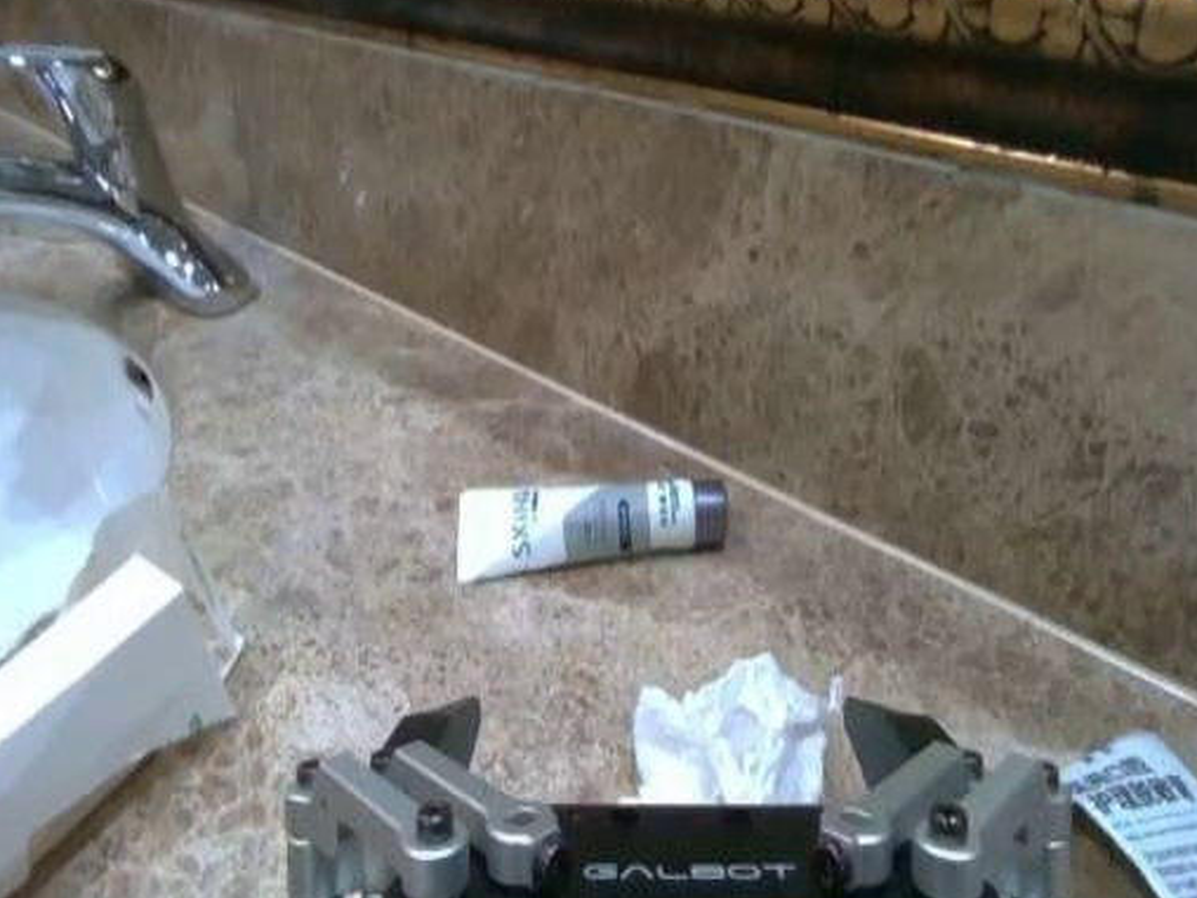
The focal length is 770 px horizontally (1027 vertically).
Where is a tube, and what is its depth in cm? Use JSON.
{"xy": [514, 526], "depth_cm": 32.6}
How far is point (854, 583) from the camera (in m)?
0.315
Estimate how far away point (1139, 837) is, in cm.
20.9
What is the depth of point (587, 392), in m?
0.412
